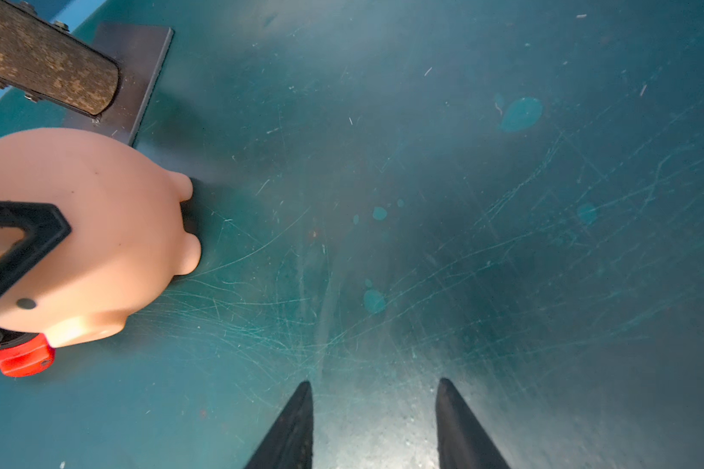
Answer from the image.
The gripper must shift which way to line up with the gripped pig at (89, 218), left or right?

left

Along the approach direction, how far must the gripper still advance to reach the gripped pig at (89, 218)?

73 mm

